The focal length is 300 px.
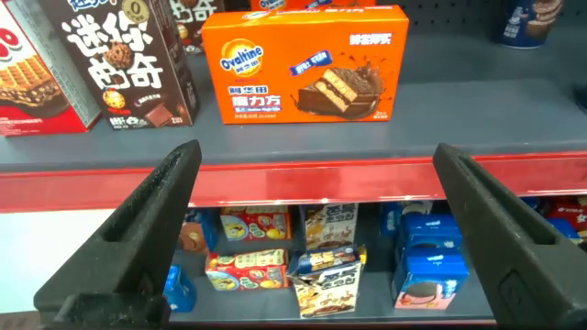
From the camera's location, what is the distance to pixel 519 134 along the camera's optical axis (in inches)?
11.46

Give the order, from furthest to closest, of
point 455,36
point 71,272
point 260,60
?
point 455,36 → point 260,60 → point 71,272

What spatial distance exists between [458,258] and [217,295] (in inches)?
17.46

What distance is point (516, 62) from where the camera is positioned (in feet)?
1.309

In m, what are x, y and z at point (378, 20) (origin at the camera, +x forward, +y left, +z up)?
(0.245, -0.067, 0.120)

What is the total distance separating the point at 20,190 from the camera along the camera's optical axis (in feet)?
0.934

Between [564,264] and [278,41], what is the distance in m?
0.241

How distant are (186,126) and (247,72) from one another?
93mm

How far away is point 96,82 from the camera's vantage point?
0.938ft

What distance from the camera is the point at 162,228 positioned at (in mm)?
91

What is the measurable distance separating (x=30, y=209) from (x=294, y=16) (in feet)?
1.023

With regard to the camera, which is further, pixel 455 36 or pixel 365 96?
pixel 455 36

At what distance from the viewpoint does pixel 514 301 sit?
0.078 metres

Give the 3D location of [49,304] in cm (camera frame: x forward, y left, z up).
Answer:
(6.3, 5.1, -2.8)

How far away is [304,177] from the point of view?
0.919ft

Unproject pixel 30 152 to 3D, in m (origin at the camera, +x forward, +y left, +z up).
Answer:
(0.304, 0.265, 0.017)

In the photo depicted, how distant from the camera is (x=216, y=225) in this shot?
2.226 feet

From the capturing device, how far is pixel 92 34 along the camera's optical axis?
0.840ft

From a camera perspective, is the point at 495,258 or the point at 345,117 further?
the point at 345,117

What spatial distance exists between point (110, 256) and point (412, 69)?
0.408m

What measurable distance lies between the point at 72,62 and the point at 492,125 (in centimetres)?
41.9

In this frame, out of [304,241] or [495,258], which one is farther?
[304,241]

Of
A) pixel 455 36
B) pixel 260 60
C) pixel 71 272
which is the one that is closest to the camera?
pixel 71 272
